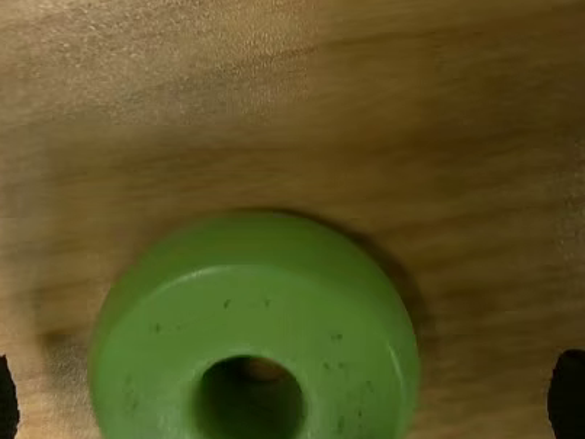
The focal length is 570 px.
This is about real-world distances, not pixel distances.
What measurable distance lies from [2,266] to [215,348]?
44mm

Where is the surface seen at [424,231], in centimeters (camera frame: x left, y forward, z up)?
(-2.2, 9.5, -0.2)

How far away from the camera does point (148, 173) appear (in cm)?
9.1

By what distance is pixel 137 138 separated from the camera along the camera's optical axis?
8.9cm

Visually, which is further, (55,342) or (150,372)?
(55,342)

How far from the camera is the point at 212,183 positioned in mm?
92

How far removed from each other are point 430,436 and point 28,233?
8.2 centimetres

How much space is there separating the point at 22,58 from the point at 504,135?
0.249 ft

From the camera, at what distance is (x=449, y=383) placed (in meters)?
0.105

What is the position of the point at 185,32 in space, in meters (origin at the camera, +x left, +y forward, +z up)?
(0.016, 0.083, 0.028)

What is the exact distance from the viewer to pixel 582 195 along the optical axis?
9.3 centimetres

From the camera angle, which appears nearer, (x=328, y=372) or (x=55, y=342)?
(x=328, y=372)

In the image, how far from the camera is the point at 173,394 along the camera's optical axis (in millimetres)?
83

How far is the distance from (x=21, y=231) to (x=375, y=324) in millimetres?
61

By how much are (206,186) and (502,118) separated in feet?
0.157

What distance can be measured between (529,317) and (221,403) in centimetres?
5.5

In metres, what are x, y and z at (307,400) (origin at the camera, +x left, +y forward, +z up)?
(-0.002, 0.084, -0.026)

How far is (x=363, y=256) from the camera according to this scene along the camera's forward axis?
90 mm

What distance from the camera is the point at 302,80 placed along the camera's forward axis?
8.6 centimetres

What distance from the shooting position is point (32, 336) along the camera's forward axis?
102 mm
